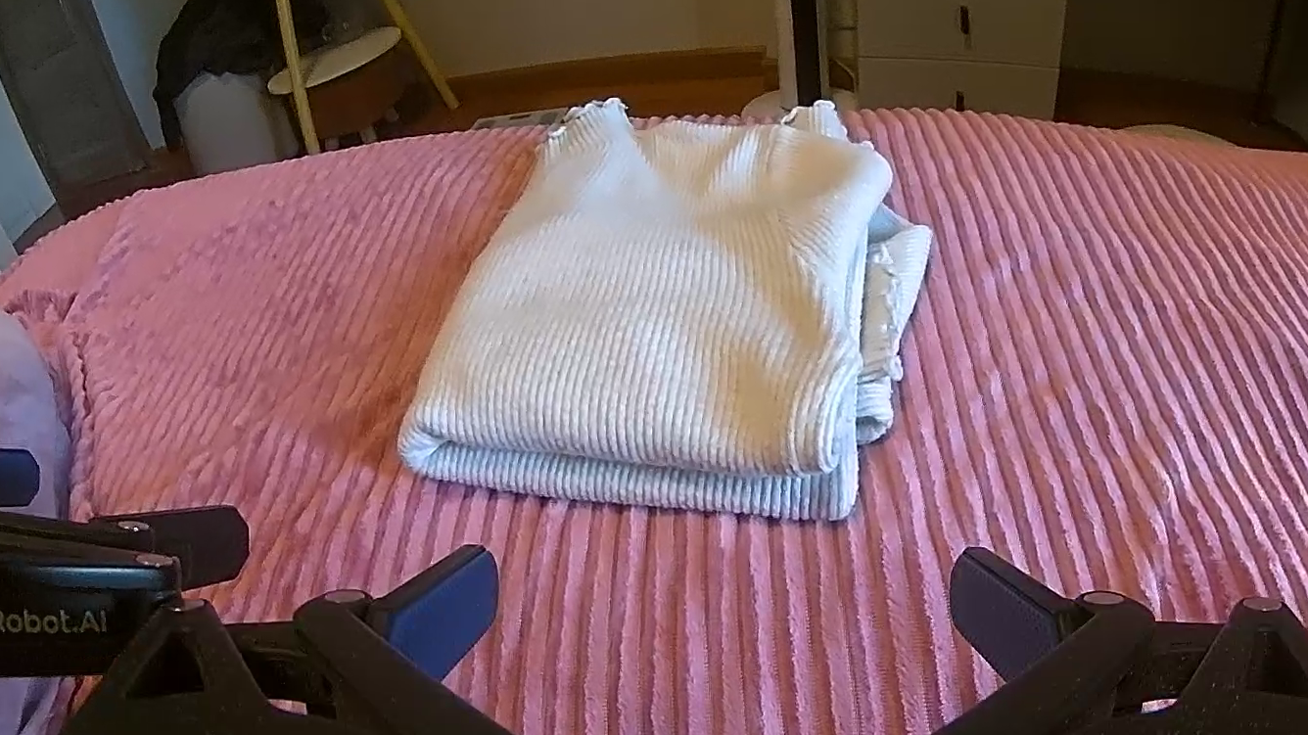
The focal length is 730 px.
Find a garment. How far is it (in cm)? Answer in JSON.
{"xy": [654, 333], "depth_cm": 27.5}
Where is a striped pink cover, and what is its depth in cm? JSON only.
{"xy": [1198, 377], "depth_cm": 29.5}
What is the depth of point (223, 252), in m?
0.455
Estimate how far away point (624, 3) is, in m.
1.638
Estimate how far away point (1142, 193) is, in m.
0.392
